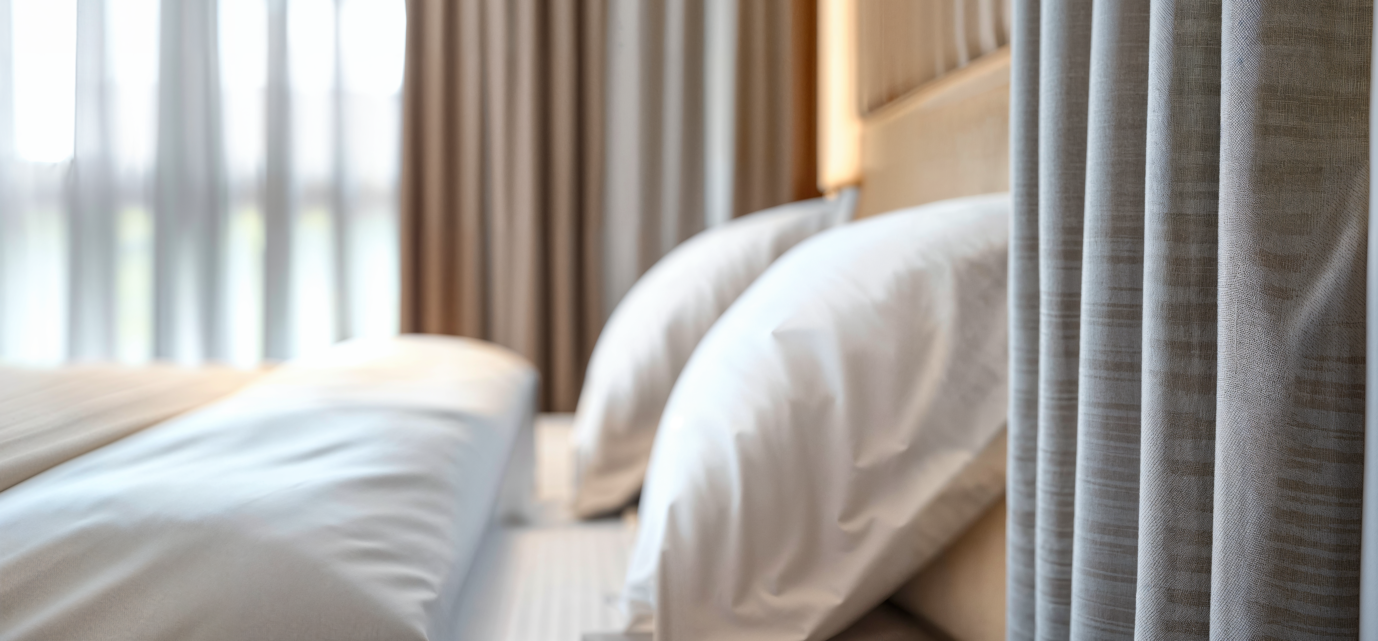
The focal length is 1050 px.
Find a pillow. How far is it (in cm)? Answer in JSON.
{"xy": [670, 341], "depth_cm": 122.6}
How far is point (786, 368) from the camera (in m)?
0.78
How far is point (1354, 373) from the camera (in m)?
0.53
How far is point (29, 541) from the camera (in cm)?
65.2
